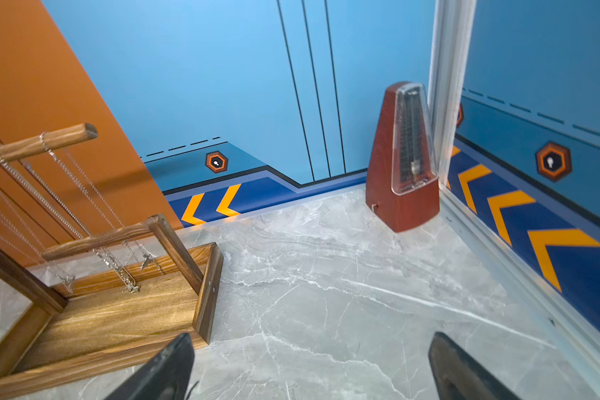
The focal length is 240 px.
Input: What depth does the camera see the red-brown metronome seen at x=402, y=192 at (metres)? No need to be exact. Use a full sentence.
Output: The red-brown metronome seen at x=402, y=192 sits 0.37 metres from the camera.
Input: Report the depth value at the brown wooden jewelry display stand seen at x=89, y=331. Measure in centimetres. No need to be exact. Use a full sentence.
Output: The camera sees the brown wooden jewelry display stand seen at x=89, y=331 at a depth of 37 centimetres.
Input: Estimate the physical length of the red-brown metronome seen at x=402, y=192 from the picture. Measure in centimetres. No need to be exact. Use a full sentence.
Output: Tip to tip, the red-brown metronome seen at x=402, y=192 measures about 20 centimetres.
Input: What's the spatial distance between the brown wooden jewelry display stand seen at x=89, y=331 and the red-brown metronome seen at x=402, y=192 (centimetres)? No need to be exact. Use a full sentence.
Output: From the brown wooden jewelry display stand seen at x=89, y=331 to the red-brown metronome seen at x=402, y=192 it is 52 centimetres.
